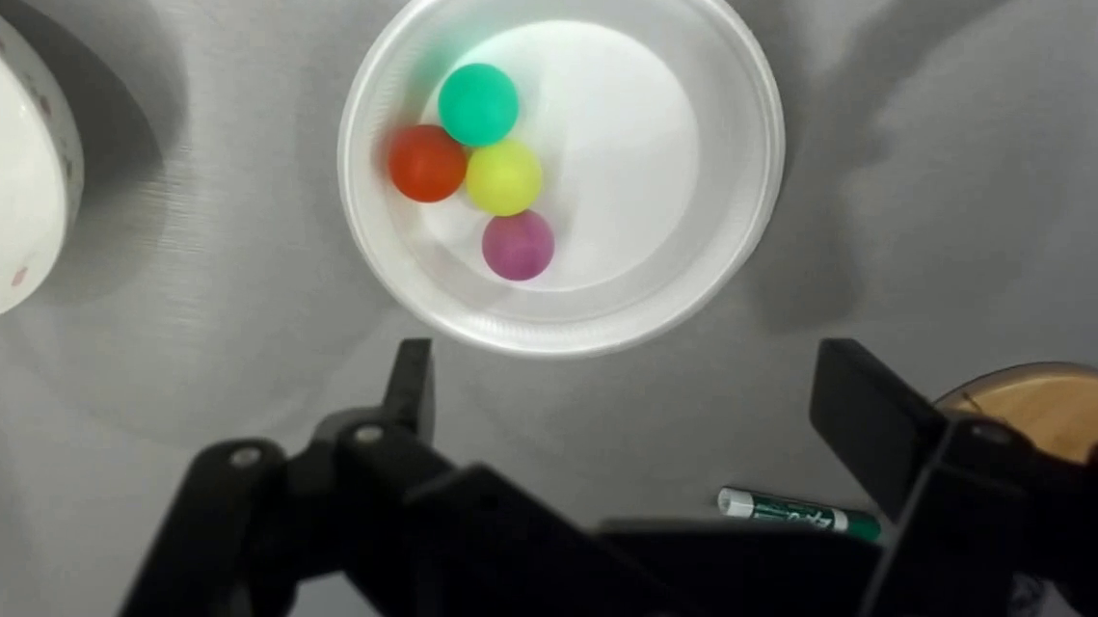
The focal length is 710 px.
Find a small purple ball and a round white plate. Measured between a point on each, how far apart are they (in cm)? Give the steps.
Small purple ball: at (519, 243), depth ≈ 36.4 cm
Round white plate: at (635, 139), depth ≈ 36.9 cm
Offset across the image ≈ 8.2 cm
Depth offset = 36.9 - 36.4 = 0.5 cm
Total distance = √(offset across the image² + depth offset²) = √(8.2² + 0.5²) = 8.2 cm
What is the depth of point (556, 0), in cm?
32.8
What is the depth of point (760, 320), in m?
0.432
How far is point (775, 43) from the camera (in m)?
0.349
